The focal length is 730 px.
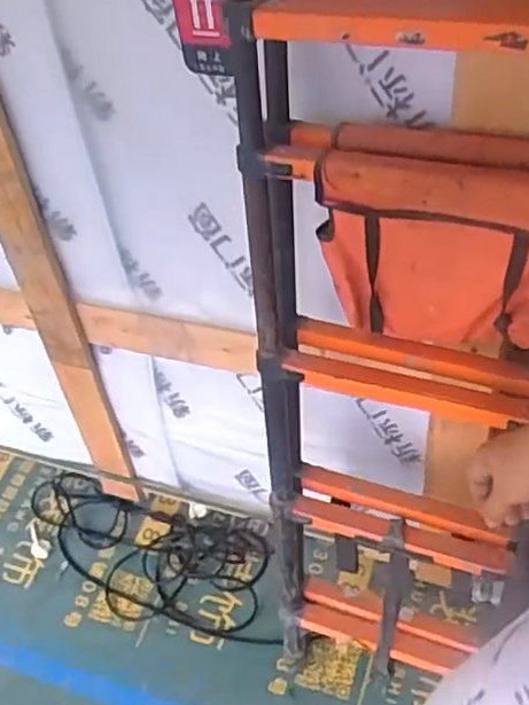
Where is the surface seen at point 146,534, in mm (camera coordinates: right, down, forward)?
(-268, 415, 1663)

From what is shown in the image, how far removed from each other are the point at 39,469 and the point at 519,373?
124.6cm

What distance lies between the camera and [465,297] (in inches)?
35.07

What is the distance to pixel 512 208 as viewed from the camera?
0.743m

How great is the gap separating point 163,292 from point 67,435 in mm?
542

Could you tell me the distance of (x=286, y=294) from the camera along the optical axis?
1.011 metres

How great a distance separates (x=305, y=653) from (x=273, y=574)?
0.611ft

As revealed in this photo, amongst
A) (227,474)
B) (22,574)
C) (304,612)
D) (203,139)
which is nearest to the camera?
(203,139)

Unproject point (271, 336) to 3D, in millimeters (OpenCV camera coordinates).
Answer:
(10, -22, 1004)

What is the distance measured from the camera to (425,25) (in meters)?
0.665

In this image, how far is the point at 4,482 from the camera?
5.925 feet

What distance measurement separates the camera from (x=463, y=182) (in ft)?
2.447

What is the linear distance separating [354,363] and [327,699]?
0.774 m

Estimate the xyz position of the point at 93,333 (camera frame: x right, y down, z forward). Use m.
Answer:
(-0.315, -0.036, 1.363)

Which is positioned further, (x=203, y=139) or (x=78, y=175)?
(x=78, y=175)

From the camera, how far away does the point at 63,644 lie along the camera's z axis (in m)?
1.525

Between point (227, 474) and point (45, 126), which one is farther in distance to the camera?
point (227, 474)

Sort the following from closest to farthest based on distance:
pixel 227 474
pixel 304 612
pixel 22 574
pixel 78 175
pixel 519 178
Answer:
1. pixel 519 178
2. pixel 78 175
3. pixel 304 612
4. pixel 227 474
5. pixel 22 574

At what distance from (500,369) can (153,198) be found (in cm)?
57.8

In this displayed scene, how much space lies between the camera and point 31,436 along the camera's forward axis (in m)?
1.663

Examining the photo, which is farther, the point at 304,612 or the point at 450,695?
the point at 304,612

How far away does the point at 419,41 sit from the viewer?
67.6cm

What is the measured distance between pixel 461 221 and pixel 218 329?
56.1 centimetres
